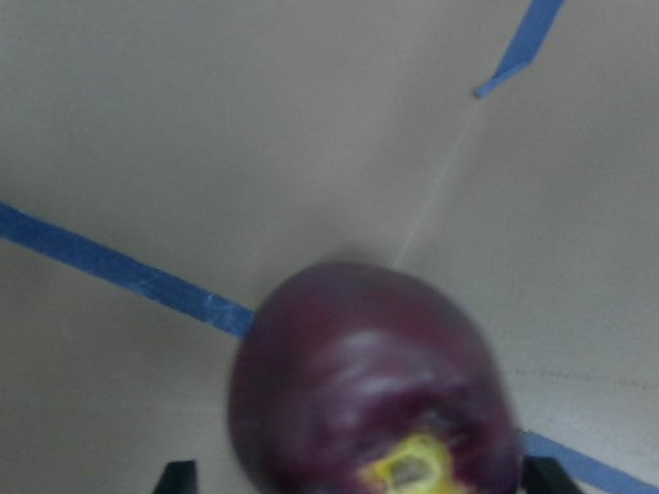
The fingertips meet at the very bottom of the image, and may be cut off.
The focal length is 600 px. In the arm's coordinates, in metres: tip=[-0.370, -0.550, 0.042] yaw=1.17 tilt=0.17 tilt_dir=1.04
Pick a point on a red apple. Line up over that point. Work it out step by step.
Red apple: at (372, 422)
Where the gripper would land: (357, 477)
Gap right in the picture ≈ -0.002 m
Gap up in the picture ≈ 0.024 m
Picture right, in the arm's axes = (cos(yaw), sin(yaw)) = (cos(1.17), sin(1.17)) = (0.390, 0.921)
Picture up, in the arm's axes = (-sin(yaw), cos(yaw)) = (-0.921, 0.390)
Move = gap right × picture right + gap up × picture up = -0.002 × (0.390, 0.921) + 0.024 × (-0.921, 0.390) = (-0.023, 0.008) m
Target = tip + move = (-0.370, -0.550) + (-0.023, 0.008) = (-0.393, -0.542) m
Length of the move = √((-0.023)² + 0.008²) = 0.024 m
Lined up already (within 0.02 m)? 0.024 ≥ 0.02, so no
